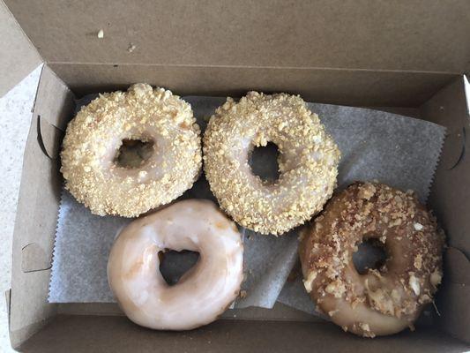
what is distance of the donut located at (384, 283) to the camera
Reply in plain English. -> 44.1 cm, roughly.
Does the white parchment paper located at (263, 255) lie beyond 60 cm of the camera? -> nope
How far off is the surface at (376, 168) from whoever took this picture? Reply in plain English. -> Maybe 46.6 cm.
Report the depth value at the surface at (237, 135). Reply in plain English. -> Estimated at 44.4 cm.
How far away does the surface at (137, 249) sit from the point where this was shot? Reply in plain English. -> Around 44.2 cm.
Let me check the distance from the donut located at (384, 283) to the white parchment paper located at (263, 255). Reply in plain English. -> ~7.7 cm
How far back from the lens is the surface at (448, 150)? Reply in plain English. -> The camera is 44.8 cm from the surface at (448, 150).
What's the 3D distance the surface at (448, 150) to the surface at (137, 249)? Reply in plain English. -> About 19.9 cm.
